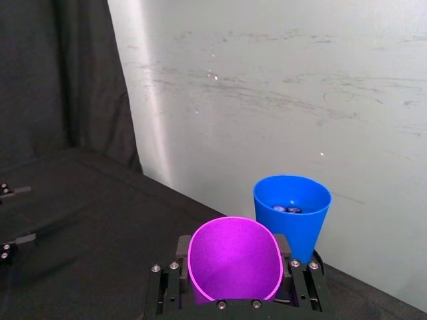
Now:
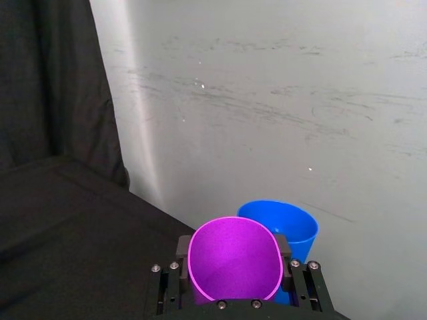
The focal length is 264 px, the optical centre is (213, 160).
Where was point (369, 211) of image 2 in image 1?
[380, 191]
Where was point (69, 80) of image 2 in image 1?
[87, 74]
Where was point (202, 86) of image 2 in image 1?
[215, 78]
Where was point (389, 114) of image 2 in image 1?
[398, 97]
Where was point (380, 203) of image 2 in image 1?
[390, 183]
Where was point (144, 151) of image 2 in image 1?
[157, 144]
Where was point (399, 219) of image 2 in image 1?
[409, 198]
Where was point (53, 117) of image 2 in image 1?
[72, 110]
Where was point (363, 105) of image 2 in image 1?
[374, 89]
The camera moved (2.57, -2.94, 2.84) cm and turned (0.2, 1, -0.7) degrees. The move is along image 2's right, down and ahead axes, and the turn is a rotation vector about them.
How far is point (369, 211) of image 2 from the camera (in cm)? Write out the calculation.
In image 1: (380, 191)
Lens distortion: small
Without the rotation = (380, 191) rotated by (-0.2, -1, 0.7) degrees = (373, 194)
Parallax in y = 194 - 211 = -17 px
Pixels from centre = 194 - 160 = 34 px
Depth = (focal length * move down - pixels from centre * move ahead) / parallax = (264 * (-2.94) - 34 * 2.84) / (-17) = (-776.16 - 96.56) / (-17) = -872.72 / (-17) = 51.3 cm
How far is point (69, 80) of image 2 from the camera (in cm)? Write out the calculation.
In image 1: (87, 74)
Lens distortion: small
Without the rotation = (87, 74) rotated by (-0.2, -1, 0.7) degrees = (83, 73)
Parallax in x = 83 - 69 = 14 px
Pixels from centre = 83 - 213 = -130 px
Depth = (focal length * move right - pixels from centre * move ahead) / parallax = (264 * 2.57 - (-130) * 2.84) / 14 = (678.48 - (-369.2)) / 14 = 1047.68 / 14 = 74.8 cm
